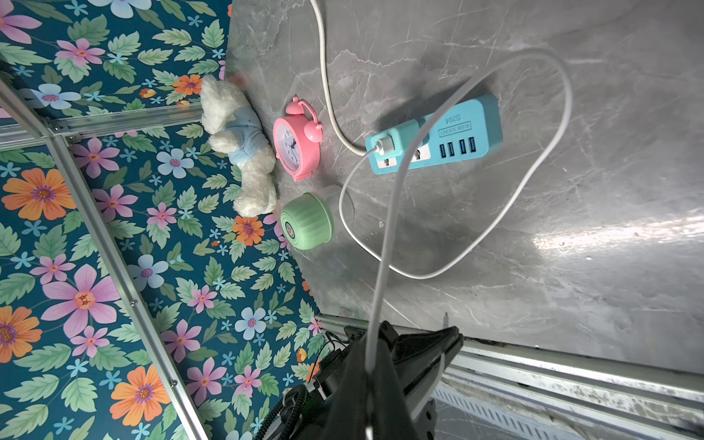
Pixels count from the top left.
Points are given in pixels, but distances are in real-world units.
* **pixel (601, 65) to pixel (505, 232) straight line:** 151 mm.
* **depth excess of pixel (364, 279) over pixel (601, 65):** 352 mm.
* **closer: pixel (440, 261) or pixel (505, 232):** Pixel (505, 232).
